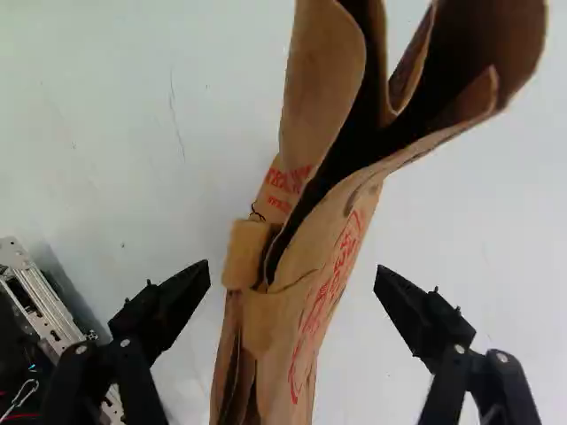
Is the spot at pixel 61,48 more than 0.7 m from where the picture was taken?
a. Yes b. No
b
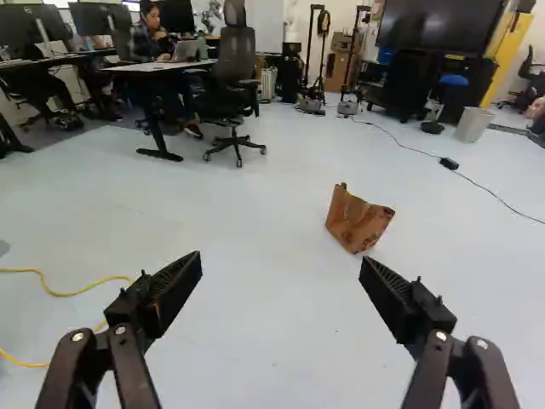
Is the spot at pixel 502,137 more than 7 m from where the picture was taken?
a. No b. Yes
a
